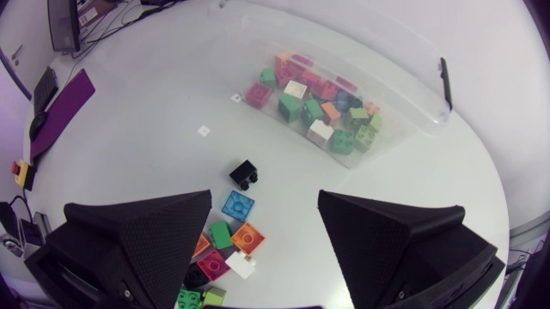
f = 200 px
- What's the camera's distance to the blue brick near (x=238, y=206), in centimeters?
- Approx. 23.4 cm
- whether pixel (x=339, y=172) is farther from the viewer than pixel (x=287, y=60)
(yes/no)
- Yes
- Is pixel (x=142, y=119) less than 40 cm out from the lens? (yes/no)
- Yes
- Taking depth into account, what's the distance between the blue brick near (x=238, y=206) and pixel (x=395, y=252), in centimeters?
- Approx. 20.8 cm
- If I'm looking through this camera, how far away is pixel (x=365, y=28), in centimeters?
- Approx. 23.4 cm
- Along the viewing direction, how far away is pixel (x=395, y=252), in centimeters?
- Approx. 4.5 cm
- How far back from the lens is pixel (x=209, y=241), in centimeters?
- Approx. 22.8 cm
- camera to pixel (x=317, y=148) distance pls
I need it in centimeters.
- Approx. 29.6 cm
